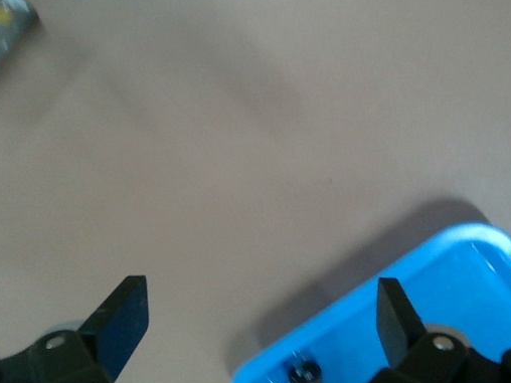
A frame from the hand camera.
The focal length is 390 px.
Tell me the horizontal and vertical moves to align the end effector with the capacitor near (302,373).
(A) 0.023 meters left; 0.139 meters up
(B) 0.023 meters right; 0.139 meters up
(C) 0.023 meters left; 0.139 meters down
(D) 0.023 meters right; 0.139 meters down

(D) 0.023 meters right; 0.139 meters down

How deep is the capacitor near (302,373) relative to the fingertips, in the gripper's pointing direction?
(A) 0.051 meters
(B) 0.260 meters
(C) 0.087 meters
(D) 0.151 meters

(D) 0.151 meters

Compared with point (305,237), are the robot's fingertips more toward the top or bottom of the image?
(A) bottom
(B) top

(A) bottom

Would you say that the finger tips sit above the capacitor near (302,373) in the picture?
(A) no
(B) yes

(B) yes

